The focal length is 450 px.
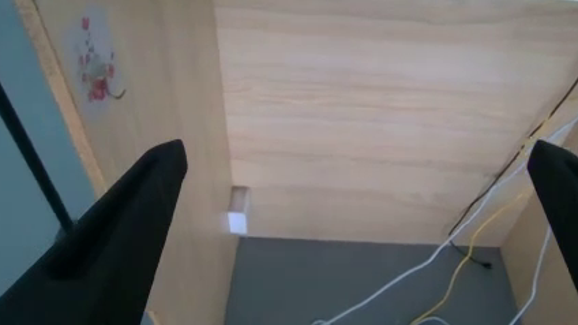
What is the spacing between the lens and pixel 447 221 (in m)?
1.135

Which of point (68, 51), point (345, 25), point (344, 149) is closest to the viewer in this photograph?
point (68, 51)

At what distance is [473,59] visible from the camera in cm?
79.8

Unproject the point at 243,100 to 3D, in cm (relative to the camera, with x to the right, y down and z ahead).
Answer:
(-8.7, -11.6, 88.4)

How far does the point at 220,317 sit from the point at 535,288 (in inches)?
28.75

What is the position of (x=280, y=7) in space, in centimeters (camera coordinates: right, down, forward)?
(-1.4, -24.9, 74.6)

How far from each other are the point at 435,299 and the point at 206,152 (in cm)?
69.5

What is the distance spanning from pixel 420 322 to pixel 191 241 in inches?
25.08

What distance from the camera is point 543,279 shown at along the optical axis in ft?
3.245

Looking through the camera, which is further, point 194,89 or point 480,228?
point 480,228

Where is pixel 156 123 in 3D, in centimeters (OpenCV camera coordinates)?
(-14.7, -4.2, 52.0)

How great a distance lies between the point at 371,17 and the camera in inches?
29.61

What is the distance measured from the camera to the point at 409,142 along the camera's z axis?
948mm

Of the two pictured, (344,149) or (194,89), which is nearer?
(194,89)

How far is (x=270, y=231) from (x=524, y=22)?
0.753 metres

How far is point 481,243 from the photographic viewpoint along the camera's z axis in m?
1.181

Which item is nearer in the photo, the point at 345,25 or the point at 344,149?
the point at 345,25

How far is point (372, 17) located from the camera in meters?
0.752

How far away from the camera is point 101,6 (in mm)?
379

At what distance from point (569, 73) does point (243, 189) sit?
71.2 cm

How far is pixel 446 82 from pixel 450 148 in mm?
175

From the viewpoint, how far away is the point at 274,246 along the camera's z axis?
3.839ft

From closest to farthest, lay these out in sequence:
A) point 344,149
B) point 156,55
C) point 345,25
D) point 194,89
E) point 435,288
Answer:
point 156,55 → point 194,89 → point 345,25 → point 344,149 → point 435,288
